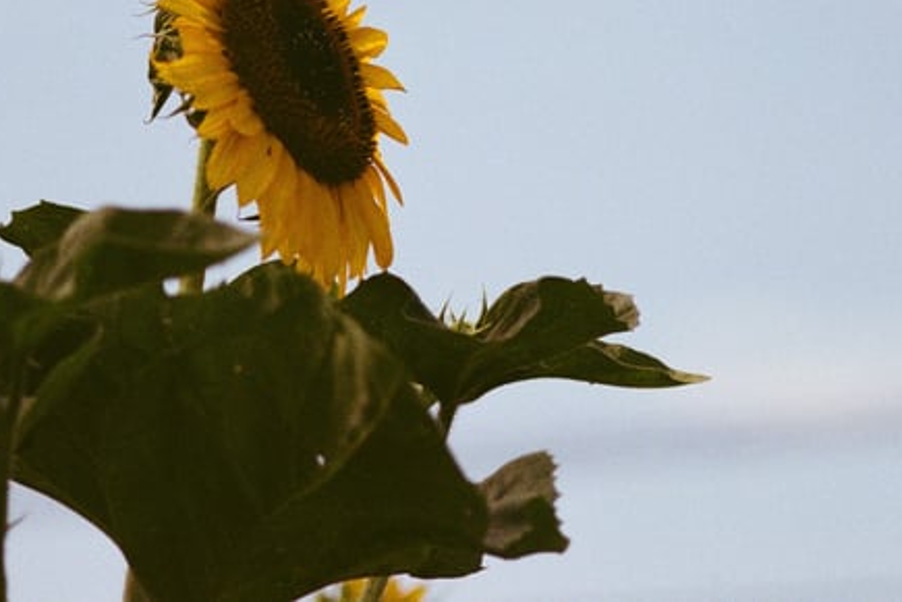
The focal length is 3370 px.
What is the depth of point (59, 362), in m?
1.115
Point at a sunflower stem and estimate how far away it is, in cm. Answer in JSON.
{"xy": [204, 208], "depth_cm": 149.4}
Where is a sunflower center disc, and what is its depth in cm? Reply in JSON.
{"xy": [297, 67], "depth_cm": 159.5}
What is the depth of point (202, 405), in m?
1.113
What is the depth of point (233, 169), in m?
1.511
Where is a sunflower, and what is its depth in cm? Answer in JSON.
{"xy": [274, 75], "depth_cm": 156.7}
